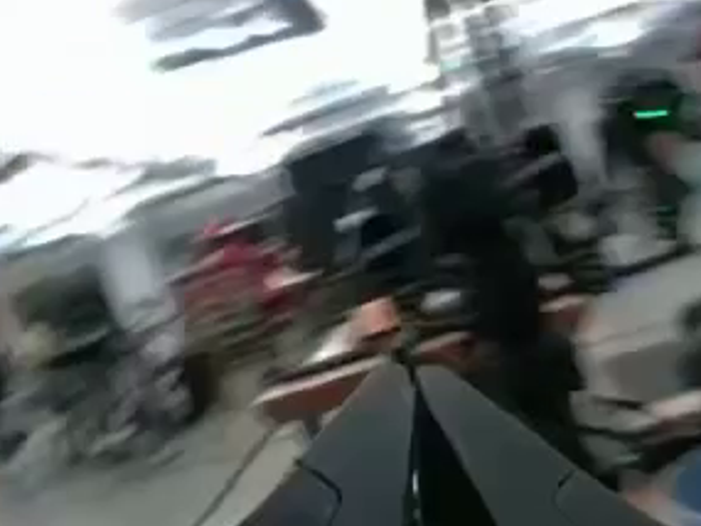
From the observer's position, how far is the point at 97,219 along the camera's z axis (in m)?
4.646

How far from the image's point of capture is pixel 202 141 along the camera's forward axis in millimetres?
4535

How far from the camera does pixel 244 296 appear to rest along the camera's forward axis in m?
4.755

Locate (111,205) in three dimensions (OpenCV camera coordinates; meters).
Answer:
(-1.392, -0.335, 4.639)

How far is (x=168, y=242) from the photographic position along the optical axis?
4699mm

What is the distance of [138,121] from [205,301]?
1111 mm

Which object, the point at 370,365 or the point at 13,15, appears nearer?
the point at 370,365

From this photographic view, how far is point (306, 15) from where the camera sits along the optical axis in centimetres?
440.0

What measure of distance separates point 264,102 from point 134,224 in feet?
3.458

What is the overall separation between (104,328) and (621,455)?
4.384 meters

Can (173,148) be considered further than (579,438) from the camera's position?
Yes

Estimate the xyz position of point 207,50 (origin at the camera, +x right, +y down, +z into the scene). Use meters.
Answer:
(-0.784, -1.165, 4.375)

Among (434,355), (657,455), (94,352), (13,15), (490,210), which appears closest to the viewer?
(490,210)

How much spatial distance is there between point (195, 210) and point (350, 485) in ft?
15.402

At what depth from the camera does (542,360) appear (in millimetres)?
730

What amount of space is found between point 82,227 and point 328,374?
3138mm

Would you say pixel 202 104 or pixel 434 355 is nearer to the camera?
pixel 434 355

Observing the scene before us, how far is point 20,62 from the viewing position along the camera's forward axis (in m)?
4.249

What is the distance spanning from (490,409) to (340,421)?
18 millimetres

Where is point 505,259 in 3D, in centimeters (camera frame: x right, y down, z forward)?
(12.9, -0.3, 66.9)

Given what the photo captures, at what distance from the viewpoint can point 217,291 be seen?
4756mm

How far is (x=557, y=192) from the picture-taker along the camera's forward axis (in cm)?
60.8

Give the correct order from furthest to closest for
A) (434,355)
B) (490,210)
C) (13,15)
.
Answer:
1. (13,15)
2. (434,355)
3. (490,210)
